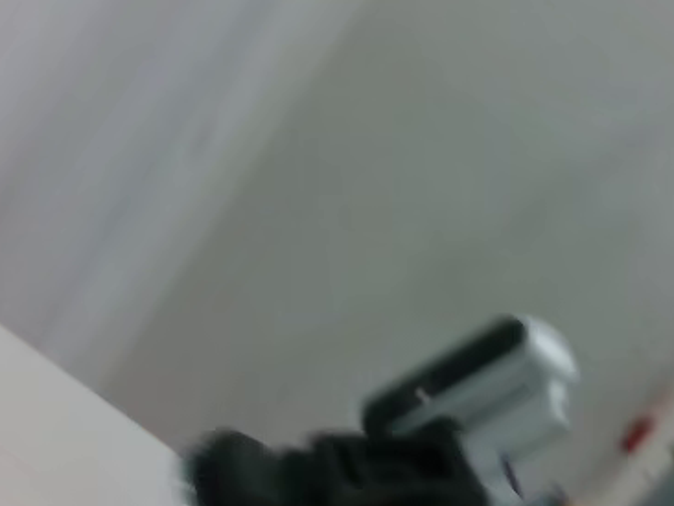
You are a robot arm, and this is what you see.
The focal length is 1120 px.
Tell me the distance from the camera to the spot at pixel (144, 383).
Around 159 cm
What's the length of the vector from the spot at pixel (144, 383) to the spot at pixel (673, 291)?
Around 75 cm
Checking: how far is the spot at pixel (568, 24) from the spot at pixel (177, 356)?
Around 70 cm
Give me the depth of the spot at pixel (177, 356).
Around 158 cm
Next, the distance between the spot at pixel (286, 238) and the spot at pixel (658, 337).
Around 54 cm
